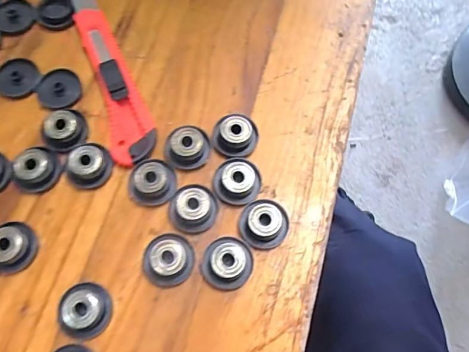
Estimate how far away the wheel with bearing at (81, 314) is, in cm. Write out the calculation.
Endpoints: (85, 282), (85, 339)
Actual span ~ 3.4 cm
Apparent span = 339 - 282 = 57 px
Focal length ~ 410 px
Distance = focal length * actual span / apparent span = 410 * 3.4 / 57 = 24.5 cm
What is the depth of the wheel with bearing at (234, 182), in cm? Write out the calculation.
Endpoints: (212, 181), (261, 181)
Actual span ~ 3.3 cm
Apparent span = 261 - 212 = 49 px
Distance = focal length * actual span / apparent span = 410 * 3.3 / 49 = 27.6 cm
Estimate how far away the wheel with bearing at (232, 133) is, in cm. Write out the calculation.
Endpoints: (212, 136), (258, 136)
Actual span ~ 3.3 cm
Apparent span = 258 - 212 = 46 px
Distance = focal length * actual span / apparent span = 410 * 3.3 / 46 = 29.4 cm
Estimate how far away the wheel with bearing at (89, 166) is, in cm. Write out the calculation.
Endpoints: (65, 166), (113, 166)
Actual span ~ 3.3 cm
Apparent span = 113 - 65 = 48 px
Distance = focal length * actual span / apparent span = 410 * 3.3 / 48 = 28.2 cm
